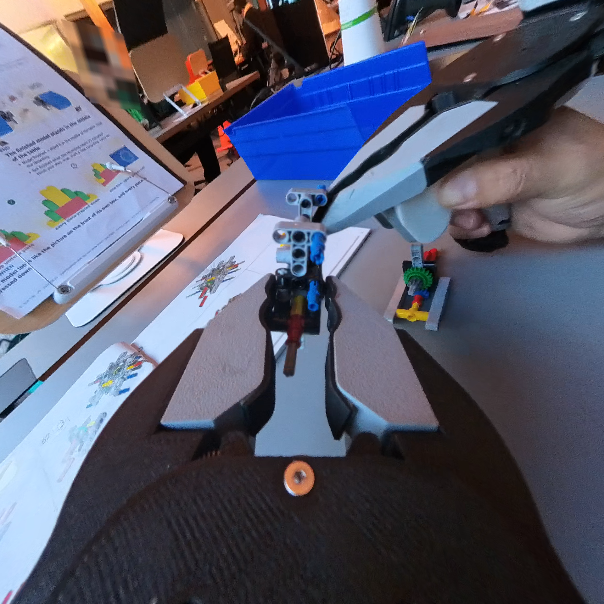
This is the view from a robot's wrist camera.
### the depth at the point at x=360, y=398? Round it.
The camera is separated from the point at x=360, y=398 by 3in.

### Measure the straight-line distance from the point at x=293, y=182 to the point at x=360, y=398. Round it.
The point at x=293, y=182 and the point at x=360, y=398 sit about 18in from each other.

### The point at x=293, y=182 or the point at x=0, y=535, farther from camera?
Comparing the point at x=0, y=535 and the point at x=293, y=182, the more distant object is the point at x=293, y=182.

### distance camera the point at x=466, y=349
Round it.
The distance between the lens and the point at x=466, y=349 is 7in.

